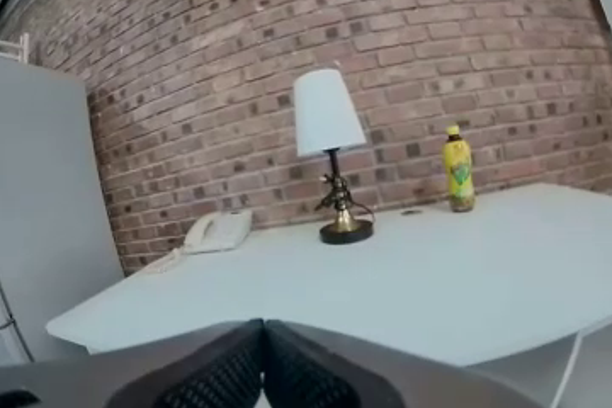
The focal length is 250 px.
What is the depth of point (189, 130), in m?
0.884
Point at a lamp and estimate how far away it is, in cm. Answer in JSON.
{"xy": [327, 124], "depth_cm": 51.5}
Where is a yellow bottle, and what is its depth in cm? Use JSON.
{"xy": [456, 153], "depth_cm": 53.3}
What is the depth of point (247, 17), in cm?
77.8
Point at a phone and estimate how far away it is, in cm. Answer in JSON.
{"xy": [218, 233], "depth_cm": 74.8}
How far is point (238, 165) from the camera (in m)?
0.858
